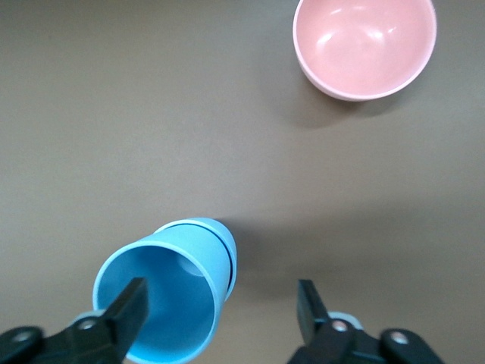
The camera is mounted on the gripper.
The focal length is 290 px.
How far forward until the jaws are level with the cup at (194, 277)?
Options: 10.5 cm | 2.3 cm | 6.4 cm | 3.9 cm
10.5 cm
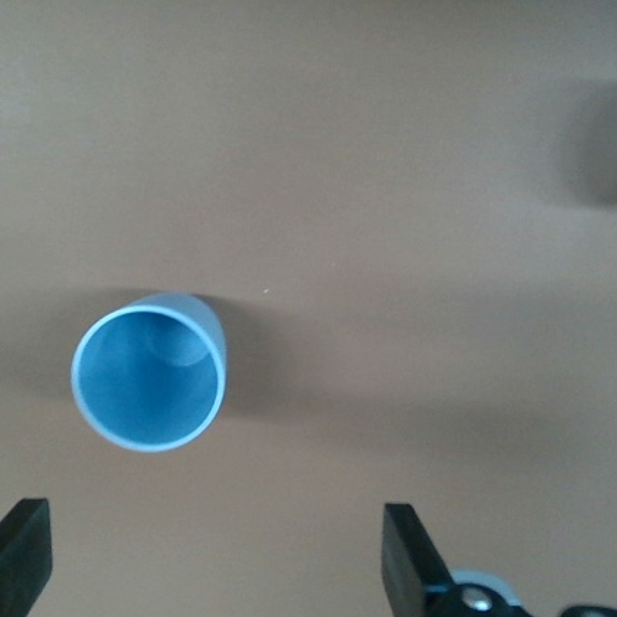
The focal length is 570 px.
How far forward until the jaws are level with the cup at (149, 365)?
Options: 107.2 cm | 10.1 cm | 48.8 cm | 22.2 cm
22.2 cm
